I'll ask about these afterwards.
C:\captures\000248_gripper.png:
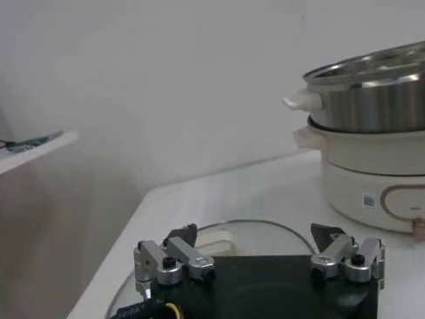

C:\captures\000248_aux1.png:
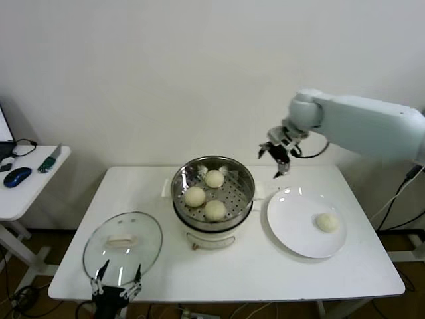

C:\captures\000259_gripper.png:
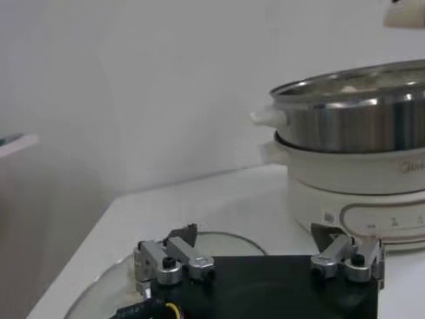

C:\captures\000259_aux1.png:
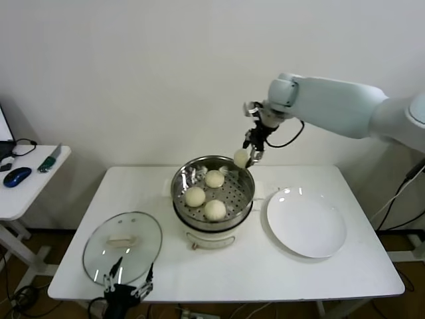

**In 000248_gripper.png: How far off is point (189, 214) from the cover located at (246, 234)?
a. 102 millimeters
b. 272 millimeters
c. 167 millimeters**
c

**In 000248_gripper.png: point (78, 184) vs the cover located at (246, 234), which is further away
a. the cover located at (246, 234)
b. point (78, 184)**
b

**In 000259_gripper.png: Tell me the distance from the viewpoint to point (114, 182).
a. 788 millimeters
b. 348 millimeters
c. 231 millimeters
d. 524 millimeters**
a

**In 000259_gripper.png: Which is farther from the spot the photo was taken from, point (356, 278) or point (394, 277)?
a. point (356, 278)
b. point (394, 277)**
b

